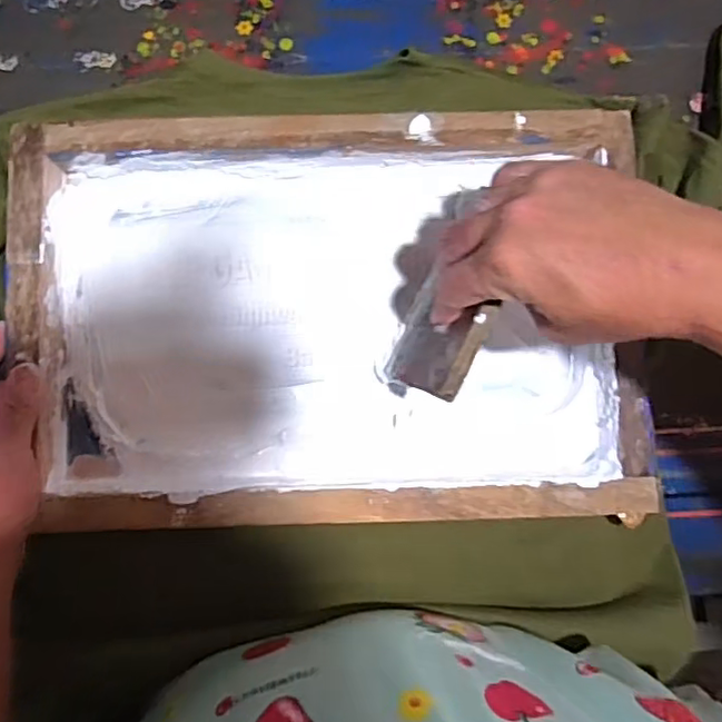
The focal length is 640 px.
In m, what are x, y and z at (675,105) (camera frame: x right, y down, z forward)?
(0.254, -0.208, 0.522)

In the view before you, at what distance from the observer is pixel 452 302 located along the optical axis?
1.188 ft

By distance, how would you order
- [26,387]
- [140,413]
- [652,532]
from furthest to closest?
[652,532] → [140,413] → [26,387]

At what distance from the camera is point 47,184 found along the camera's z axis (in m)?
0.42

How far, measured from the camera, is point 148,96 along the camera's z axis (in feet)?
1.48

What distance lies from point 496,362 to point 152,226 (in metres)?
0.27

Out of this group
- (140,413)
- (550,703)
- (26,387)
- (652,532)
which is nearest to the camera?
(550,703)

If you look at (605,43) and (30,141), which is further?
(605,43)

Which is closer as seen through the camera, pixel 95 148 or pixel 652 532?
pixel 95 148

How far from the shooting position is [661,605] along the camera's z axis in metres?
0.48

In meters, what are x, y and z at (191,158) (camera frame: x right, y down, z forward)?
(-0.117, -0.140, 0.428)

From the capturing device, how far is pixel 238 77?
0.46 m

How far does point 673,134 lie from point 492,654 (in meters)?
0.37

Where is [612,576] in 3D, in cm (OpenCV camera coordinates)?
(17.5, 15.0, 48.4)

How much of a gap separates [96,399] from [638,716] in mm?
366

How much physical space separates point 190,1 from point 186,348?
277 millimetres

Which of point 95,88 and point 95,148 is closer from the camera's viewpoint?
point 95,148

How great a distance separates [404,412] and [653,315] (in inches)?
7.82

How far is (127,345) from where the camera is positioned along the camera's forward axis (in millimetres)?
450

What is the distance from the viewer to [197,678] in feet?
1.37

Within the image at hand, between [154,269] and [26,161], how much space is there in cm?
11.0

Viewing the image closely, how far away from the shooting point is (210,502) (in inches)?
16.66

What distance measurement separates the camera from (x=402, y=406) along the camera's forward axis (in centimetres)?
46.9
